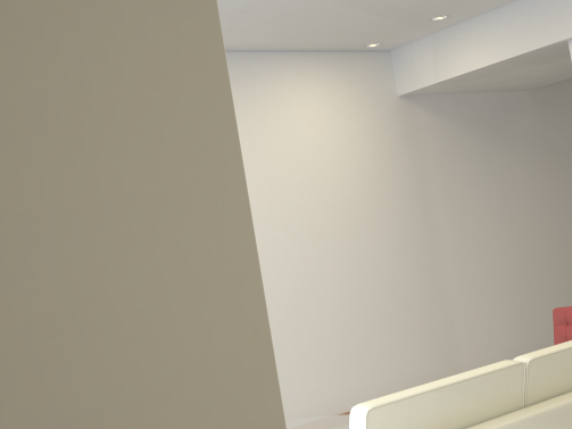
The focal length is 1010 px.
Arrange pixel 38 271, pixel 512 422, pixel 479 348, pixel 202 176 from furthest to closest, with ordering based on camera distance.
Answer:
pixel 479 348 > pixel 512 422 > pixel 202 176 > pixel 38 271

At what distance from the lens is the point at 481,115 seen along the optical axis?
390 inches

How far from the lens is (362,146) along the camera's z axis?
29.3ft

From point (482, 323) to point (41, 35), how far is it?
8859 millimetres

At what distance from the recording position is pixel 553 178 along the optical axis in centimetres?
1042

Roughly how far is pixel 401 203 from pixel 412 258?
20.3 inches

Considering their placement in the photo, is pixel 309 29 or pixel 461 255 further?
pixel 461 255

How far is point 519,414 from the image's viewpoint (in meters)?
3.55

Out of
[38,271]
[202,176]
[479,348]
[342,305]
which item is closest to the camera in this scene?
[38,271]

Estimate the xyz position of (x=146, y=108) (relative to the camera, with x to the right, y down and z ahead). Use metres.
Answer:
(-0.15, -0.11, 1.06)

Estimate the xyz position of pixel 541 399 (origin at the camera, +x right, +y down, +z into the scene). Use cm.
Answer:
(96, 69, 372)

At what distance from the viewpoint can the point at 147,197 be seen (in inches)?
41.2

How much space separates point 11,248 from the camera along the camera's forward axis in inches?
37.7

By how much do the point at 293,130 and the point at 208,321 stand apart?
7.50m

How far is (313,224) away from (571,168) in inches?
140

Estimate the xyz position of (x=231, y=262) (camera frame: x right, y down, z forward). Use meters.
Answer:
(-0.06, 0.05, 1.10)

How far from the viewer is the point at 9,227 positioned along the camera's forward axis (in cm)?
96

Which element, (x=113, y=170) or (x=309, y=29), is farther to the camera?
(x=309, y=29)

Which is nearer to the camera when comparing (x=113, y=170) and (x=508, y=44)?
(x=113, y=170)

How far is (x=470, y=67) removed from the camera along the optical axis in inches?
336

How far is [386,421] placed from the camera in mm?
3235

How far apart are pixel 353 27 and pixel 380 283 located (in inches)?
89.3

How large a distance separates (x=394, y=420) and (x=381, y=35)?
19.0 ft
